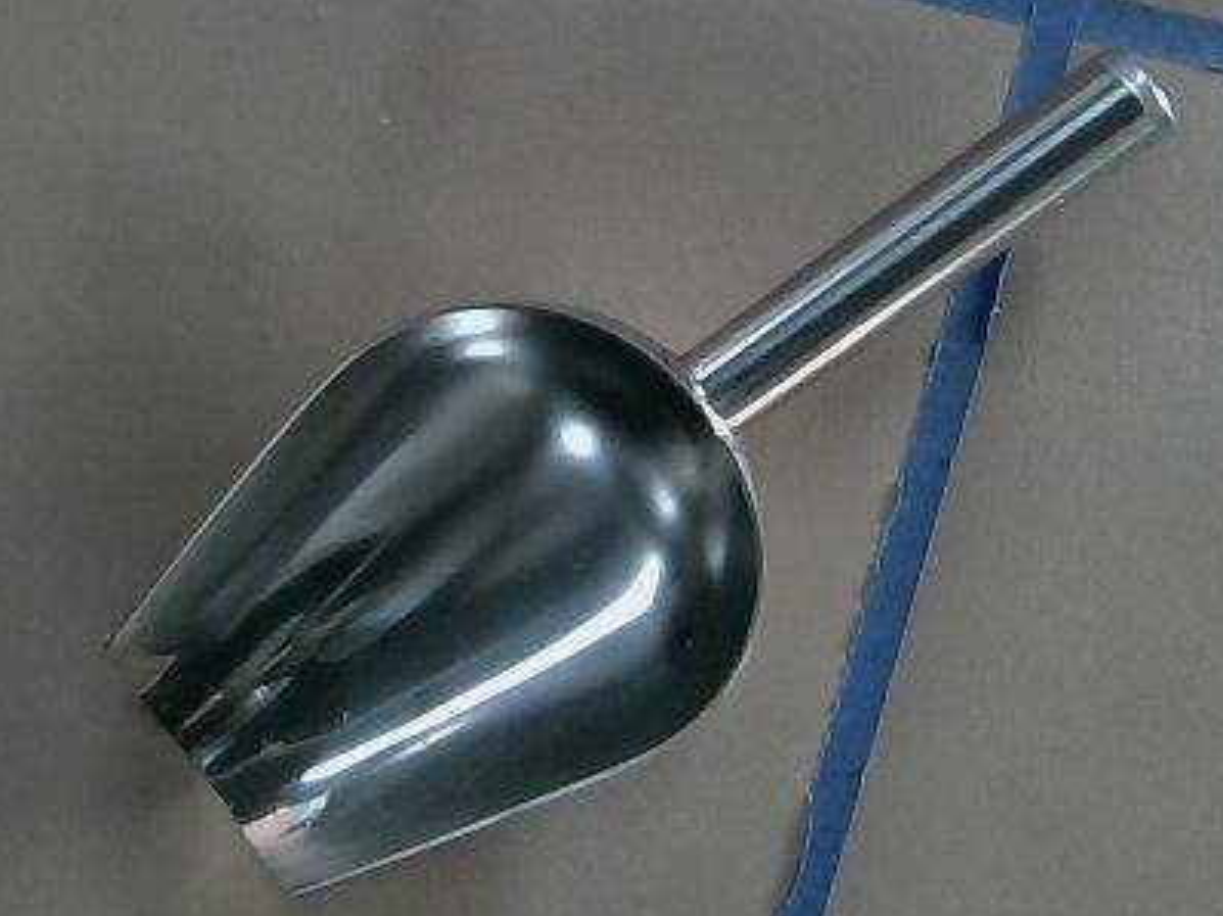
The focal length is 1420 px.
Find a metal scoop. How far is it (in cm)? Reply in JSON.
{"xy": [470, 586], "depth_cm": 29.1}
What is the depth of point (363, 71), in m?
0.315
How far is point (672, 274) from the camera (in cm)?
31.1
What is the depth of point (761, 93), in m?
0.306
